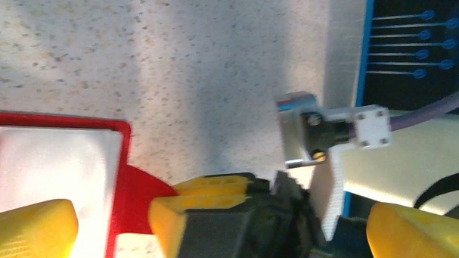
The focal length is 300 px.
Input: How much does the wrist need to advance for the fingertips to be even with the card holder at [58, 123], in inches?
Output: Projected onto the approach axis, the distance from the fingertips to the card holder at [58, 123] comes to 3.0 in.
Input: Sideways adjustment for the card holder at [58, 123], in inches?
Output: Lining my fingers up with the card holder at [58, 123] takes a sideways move of 3.7 in left.
